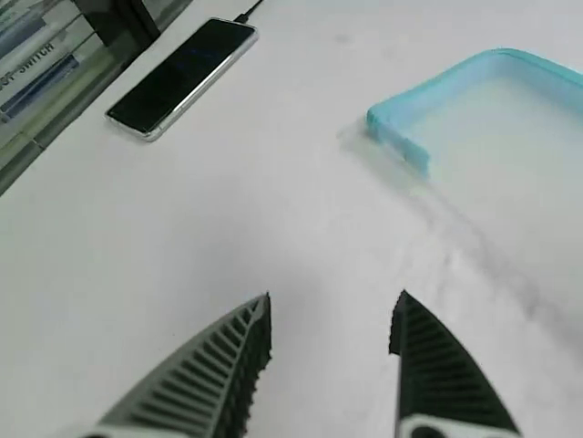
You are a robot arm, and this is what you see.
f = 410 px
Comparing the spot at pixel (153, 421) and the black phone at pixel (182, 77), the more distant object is the black phone at pixel (182, 77).
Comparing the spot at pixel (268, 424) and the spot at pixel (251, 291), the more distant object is the spot at pixel (251, 291).
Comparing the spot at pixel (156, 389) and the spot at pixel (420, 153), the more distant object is the spot at pixel (420, 153).
